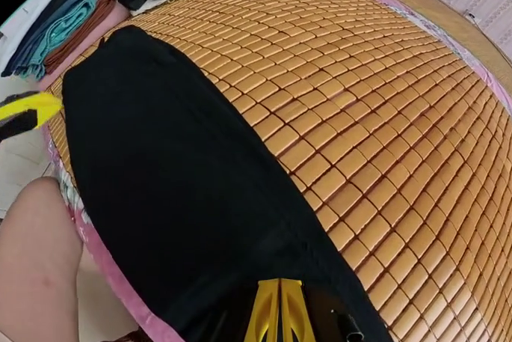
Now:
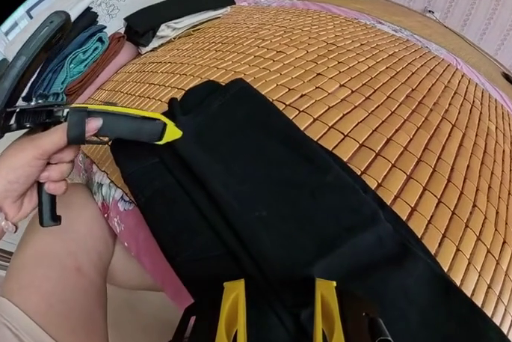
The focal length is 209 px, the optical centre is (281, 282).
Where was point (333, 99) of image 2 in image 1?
[330, 109]
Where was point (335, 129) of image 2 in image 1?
[321, 156]
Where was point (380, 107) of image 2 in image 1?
[385, 126]
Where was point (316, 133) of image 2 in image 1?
[296, 160]
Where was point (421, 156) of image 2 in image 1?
[415, 201]
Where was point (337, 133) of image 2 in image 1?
[322, 161]
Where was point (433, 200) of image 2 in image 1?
[411, 260]
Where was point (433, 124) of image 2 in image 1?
[441, 157]
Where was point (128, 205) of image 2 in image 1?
[90, 219]
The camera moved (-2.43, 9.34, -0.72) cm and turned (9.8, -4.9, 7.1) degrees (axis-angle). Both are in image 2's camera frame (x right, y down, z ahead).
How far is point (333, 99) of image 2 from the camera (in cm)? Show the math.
Same point in image 1: (330, 109)
Lens distortion: too large to triangulate
Depth by eye ≈ 24.3 cm
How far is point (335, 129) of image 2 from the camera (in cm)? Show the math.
Same point in image 1: (321, 156)
Lens distortion: too large to triangulate
Depth by eye ≈ 23.3 cm
